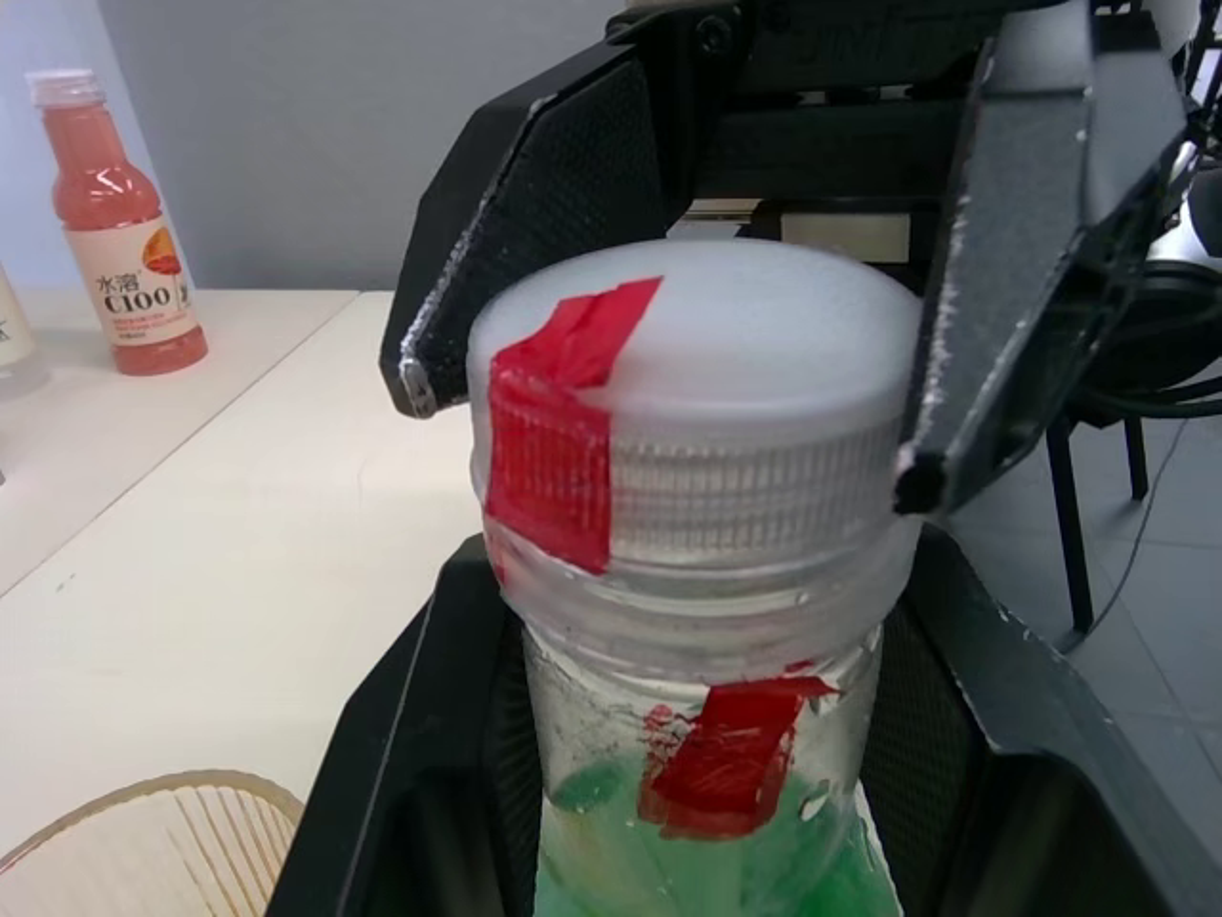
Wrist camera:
Question: Tell me the distance from the camera to the juice bottle seen at x=107, y=205. Answer in inches.
Answer: 19.2

Question: Tell me the width of the juice bottle seen at x=107, y=205 in the real world. Answer in inches.
Answer: 2.4

Question: What's the depth to the white cap seen at x=52, y=86 in inches?
Answer: 18.1

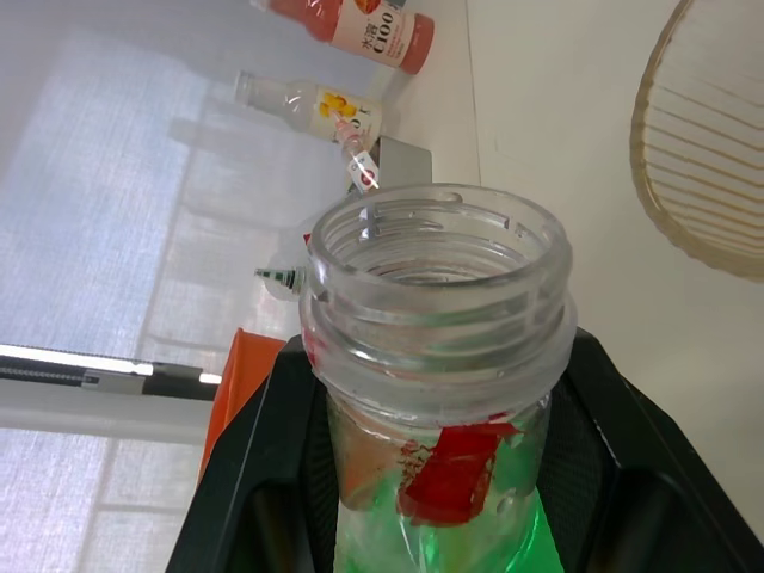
Question: Tell me the distance from the camera to the white cap seen at x=264, y=94. Answer in inches.
Answer: 20.9

Question: Tell me the width of the white cap seen at x=264, y=94 in the real world. Answer in inches.
Answer: 1.4

Question: What's the depth to the juice bottle seen at x=373, y=29 in inches?
Answer: 19.4

